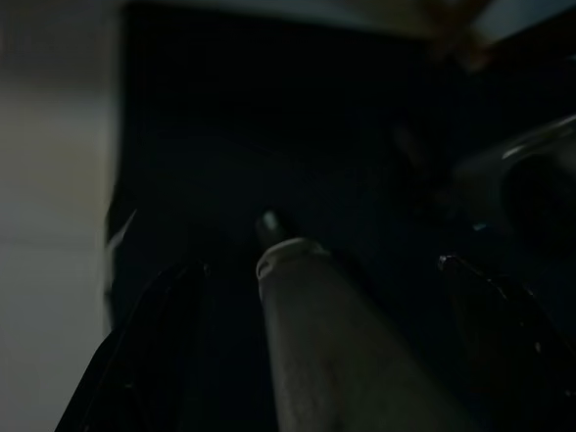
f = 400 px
<question>am i right that the surface at (103, 20) is further from camera than the surface at (327, 305)
Return JSON.</question>
<answer>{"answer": true}</answer>
<question>Give an estimate of the distance between the surface at (130, 167) and the surface at (115, 68). Use cm. Roughly is fine. Return JSON.</question>
<answer>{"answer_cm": 14}</answer>
<question>From where this photo was taken, how far away is the surface at (102, 248)? Use cm. Roughly is fine. Return JSON.</question>
<answer>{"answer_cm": 57}</answer>
<question>how far apart the surface at (102, 248) and the surface at (103, 20)
Use cm. Roughly is fine. Return JSON.</question>
<answer>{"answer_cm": 32}</answer>
<question>Could you tell me how far apart the surface at (105, 216) and the surface at (327, 305) really are? Use cm. Roughly is fine. Return JSON.</question>
<answer>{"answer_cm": 48}</answer>
